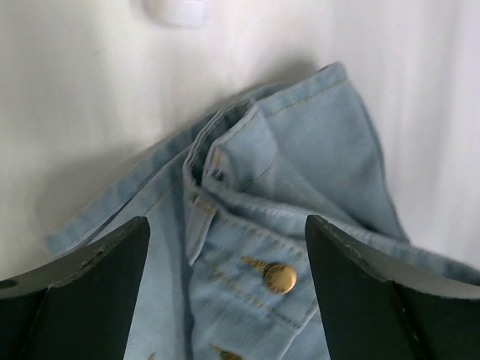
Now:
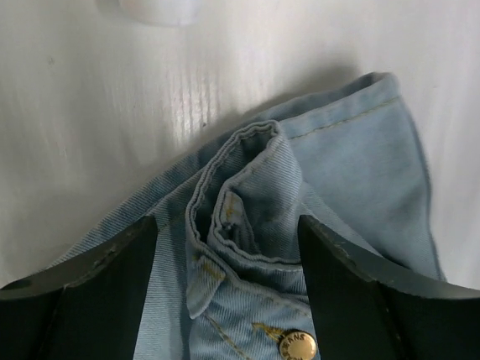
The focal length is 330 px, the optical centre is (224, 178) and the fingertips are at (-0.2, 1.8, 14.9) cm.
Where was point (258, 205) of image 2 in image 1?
[241, 165]
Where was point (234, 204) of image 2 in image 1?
[222, 156]
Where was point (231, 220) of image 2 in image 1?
[219, 167]
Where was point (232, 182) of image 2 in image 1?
[219, 141]
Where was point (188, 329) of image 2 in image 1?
[187, 275]
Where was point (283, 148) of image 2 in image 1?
[258, 117]
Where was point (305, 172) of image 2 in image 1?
[279, 145]
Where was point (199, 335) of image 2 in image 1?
[197, 277]
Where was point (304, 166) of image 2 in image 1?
[277, 138]
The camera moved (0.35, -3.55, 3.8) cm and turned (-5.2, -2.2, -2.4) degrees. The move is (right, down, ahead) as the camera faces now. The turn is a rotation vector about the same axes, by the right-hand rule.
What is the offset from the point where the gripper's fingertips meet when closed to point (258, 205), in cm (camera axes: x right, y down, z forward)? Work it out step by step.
In image 1: (241, 165)
Lens distortion: small
Corrected for the turn = (241, 165) rotated by (5.2, 2.2, 2.4) degrees = (255, 136)
Shift in y = 136 - 205 = -69 px
Pixels from centre = 136 - 178 = -42 px
Depth = (focal length * move down - pixels from centre * move ahead) / shift = (330 * (-3.55) - (-42) * 3.8) / (-69) = (-1171.5 - (-159.6)) / (-69) = -1011.9 / (-69) = 14.7 cm
Right of the camera = (x - centre x) * depth / focal length = (258 - 224) * 14.7 / 330 = 1.5 cm
Down from the camera = (y - centre y) * depth / focal length = (205 - 178) * 14.7 / 330 = 1.2 cm
Offset = (right, down, depth) - fingertips = (1.5, 1.2, 14.7) - (-0.2, 1.8, 14.9) = (1.7, -0.6, -0.2) cm
Between the fingers? yes
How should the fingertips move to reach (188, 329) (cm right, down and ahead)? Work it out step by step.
In image 1: (187, 275)
Lens distortion: small
Corrected for the turn = (187, 275) rotated by (5.2, 2.2, 2.4) degrees = (197, 242)
Shift in y = 242 - 329 = -87 px
Pixels from centre = 242 - 178 = 64 px
Depth = (focal length * move down - pixels from centre * move ahead) / shift = (330 * (-3.55) - 64 * 3.8) / (-87) = (-1171.5 - 243.2) / (-87) = -1414.7 / (-87) = 16.3 cm
Right of the camera = (x - centre x) * depth / focal length = (188 - 224) * 16.3 / 330 = -1.8 cm
Down from the camera = (y - centre y) * depth / focal length = (329 - 178) * 16.3 / 330 = 7.5 cm
Offset = (right, down, depth) - fingertips = (-1.8, 7.5, 16.3) - (-0.2, 1.8, 14.9) = (-1.6, 5.7, 1.4) cm
Between the fingers? no
